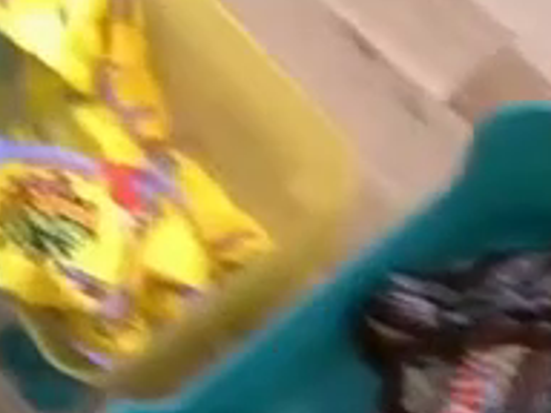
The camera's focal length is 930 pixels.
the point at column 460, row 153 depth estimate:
392 millimetres
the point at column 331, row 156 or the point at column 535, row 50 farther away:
the point at column 535, row 50
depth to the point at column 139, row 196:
353 millimetres
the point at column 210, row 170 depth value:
399 millimetres
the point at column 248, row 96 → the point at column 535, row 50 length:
125 millimetres
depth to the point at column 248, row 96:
383 millimetres
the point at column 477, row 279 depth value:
344 millimetres
